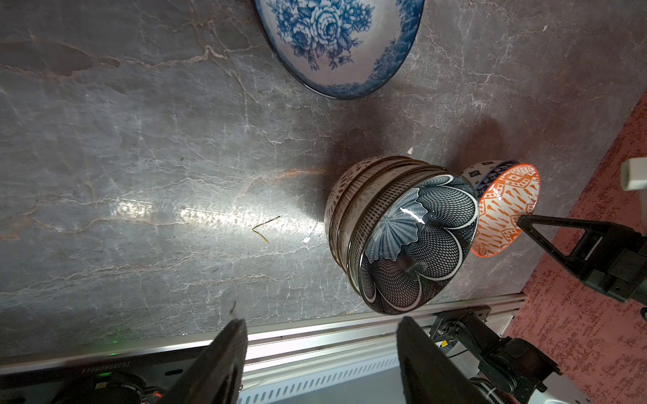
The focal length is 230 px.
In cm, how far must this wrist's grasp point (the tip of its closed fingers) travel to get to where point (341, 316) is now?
26.1

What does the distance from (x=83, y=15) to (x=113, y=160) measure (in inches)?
3.13

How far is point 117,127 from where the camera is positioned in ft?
0.506

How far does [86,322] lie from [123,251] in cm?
6.9

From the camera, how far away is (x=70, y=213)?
0.525ft

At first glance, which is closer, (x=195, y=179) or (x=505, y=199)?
(x=195, y=179)

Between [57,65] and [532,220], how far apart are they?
0.466 meters

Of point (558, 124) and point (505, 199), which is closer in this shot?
point (505, 199)

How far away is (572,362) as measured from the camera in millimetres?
575

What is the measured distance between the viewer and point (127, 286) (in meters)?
0.193

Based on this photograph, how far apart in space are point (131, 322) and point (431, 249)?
28.1 centimetres

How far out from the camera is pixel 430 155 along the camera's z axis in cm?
29.0

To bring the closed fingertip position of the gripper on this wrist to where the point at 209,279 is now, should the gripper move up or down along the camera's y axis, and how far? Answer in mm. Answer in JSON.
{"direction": "down", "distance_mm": 22}

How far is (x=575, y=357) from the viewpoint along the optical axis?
22.44 inches

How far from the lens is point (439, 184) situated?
0.178 m

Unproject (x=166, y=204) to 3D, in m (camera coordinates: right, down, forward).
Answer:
(-0.124, 0.003, 0.183)

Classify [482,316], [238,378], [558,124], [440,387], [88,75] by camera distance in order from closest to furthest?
[440,387], [238,378], [88,75], [558,124], [482,316]

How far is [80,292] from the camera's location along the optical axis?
0.589ft

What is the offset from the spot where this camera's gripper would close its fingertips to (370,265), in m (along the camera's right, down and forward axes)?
(0.045, 0.005, 0.109)

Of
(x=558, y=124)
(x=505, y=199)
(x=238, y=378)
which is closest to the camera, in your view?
(x=238, y=378)

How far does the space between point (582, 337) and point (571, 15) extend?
68.5 centimetres

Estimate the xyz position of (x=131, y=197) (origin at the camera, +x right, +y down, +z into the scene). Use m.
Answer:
(-0.143, -0.002, 0.172)

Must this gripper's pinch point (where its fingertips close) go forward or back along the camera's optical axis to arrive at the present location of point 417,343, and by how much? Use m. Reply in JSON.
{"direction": "back", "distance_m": 0.018}

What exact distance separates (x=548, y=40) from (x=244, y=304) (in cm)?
50.1

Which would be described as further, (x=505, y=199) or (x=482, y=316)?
(x=482, y=316)

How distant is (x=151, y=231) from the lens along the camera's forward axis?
186mm

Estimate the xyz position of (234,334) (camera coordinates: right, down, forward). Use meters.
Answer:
(-0.032, 0.047, 0.085)
